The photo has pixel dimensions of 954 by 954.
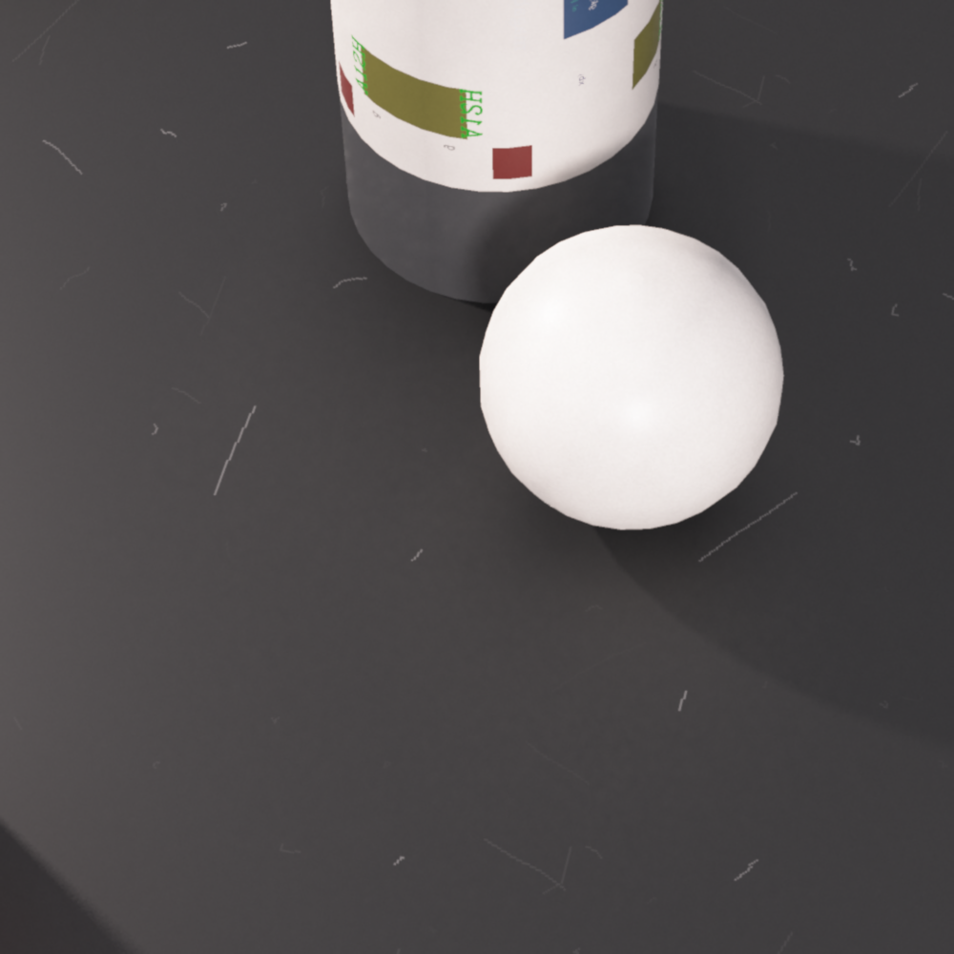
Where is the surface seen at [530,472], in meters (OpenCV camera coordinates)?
(0.012, -0.001, 0.589)

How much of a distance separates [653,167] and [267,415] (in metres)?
0.114

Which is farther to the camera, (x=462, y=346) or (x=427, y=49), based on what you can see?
(x=462, y=346)

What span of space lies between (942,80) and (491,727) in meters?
0.223

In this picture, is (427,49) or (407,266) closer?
(427,49)

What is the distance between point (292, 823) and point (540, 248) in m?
0.154

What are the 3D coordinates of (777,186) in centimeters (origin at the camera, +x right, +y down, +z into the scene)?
(7.5, -7.2, 67.9)

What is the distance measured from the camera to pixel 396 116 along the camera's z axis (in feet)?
2.024

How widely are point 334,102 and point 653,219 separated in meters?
0.090

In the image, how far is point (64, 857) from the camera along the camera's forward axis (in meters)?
0.572

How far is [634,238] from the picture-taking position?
1.921ft

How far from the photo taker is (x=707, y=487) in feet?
1.920

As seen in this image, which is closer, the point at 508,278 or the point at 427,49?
the point at 427,49

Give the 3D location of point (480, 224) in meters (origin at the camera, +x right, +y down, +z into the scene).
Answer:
(0.001, -0.059, 0.635)

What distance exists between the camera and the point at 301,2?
720 millimetres

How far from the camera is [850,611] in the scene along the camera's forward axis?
604 millimetres

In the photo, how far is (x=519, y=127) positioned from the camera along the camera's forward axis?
609 mm

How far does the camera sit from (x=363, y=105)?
24.62 inches

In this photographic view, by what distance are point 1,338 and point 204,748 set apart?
0.127 meters

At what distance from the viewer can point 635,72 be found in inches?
24.33

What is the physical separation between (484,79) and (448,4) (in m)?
0.023
